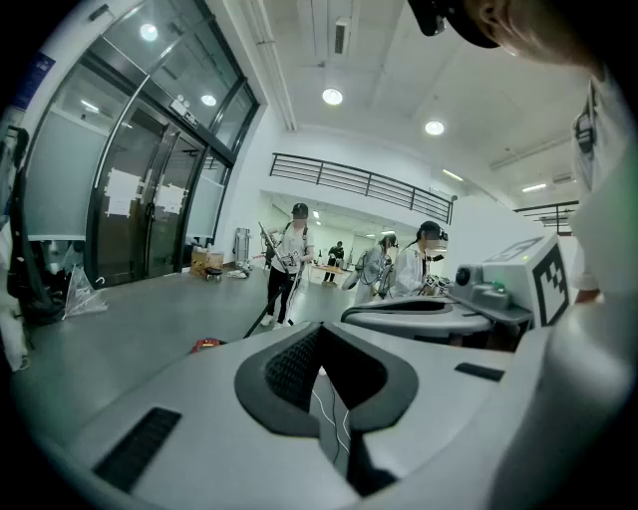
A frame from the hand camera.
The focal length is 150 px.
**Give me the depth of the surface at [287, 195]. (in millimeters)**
Approximately 4334 mm.

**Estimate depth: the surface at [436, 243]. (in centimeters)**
The depth is 126.0 cm.

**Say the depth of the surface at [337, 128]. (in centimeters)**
Its depth is about 401.3 cm.

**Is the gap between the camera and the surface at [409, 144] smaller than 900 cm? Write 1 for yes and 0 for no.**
1

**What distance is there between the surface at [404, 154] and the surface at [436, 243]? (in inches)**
About 183.7 in, straight-line.

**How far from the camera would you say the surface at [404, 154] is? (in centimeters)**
Estimated at 420.1 cm.

